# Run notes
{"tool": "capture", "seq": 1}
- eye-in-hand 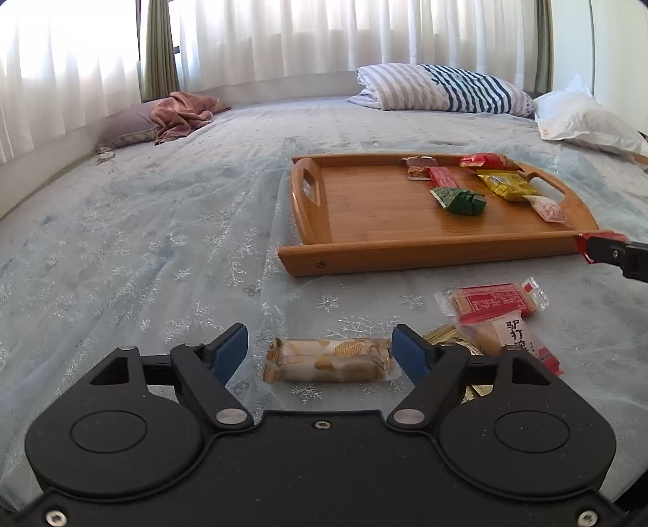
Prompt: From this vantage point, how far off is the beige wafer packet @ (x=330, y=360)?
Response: 15.5 centimeters

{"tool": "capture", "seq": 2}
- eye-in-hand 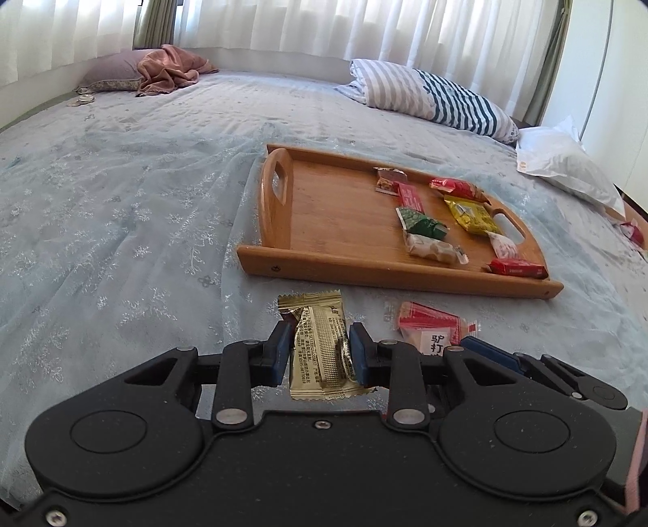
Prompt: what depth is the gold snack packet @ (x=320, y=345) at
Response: 14.6 centimeters

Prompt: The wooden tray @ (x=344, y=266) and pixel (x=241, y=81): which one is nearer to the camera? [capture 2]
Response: the wooden tray @ (x=344, y=266)

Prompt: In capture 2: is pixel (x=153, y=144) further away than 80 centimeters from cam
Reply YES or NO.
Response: NO

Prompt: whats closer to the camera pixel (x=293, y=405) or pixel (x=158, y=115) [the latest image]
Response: pixel (x=293, y=405)

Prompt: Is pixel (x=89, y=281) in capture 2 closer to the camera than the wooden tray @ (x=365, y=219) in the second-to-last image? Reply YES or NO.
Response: YES

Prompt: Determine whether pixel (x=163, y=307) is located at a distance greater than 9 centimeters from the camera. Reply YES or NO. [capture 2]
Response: YES

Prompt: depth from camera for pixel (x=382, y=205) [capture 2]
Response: 37.4 centimeters

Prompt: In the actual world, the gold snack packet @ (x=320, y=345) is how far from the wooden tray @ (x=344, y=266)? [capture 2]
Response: 10.4 centimeters

